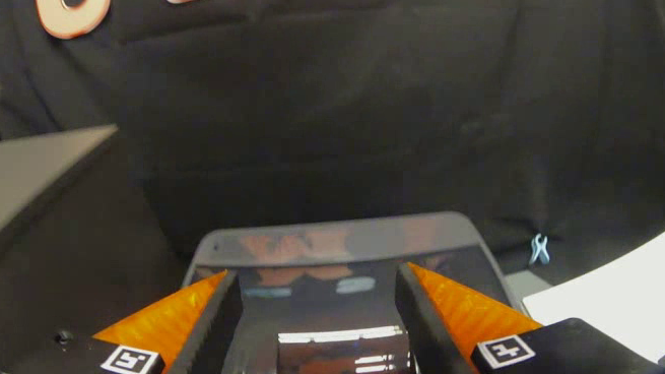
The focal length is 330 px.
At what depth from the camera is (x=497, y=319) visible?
0.325 feet

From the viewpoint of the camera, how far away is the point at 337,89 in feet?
2.332

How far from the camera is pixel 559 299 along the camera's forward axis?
0.364 m

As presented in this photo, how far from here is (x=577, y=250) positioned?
3.540ft

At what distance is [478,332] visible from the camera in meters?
0.093

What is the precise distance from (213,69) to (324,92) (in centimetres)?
25.9

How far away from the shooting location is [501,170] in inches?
36.34

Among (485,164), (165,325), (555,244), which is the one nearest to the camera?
(165,325)

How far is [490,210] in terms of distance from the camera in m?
1.026

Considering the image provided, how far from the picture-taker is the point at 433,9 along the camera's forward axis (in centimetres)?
61.1

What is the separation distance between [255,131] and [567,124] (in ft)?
3.168

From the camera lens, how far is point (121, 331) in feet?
0.282

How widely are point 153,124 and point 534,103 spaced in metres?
1.042

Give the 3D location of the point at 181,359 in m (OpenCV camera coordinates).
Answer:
(-0.045, 0.064, 0.080)

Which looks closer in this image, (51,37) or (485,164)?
(51,37)

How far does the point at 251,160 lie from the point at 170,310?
71.2cm

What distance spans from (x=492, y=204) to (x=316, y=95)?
72.5 cm

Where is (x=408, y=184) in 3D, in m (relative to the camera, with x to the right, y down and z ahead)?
(0.212, -0.004, 0.900)

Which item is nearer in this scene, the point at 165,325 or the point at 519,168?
the point at 165,325

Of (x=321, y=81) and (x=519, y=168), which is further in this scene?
(x=519, y=168)

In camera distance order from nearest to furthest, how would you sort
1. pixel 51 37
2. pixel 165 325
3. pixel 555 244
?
pixel 165 325
pixel 51 37
pixel 555 244

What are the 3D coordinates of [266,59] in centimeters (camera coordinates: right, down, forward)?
(-14.3, -31.3, 64.6)

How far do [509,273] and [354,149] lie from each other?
1032mm
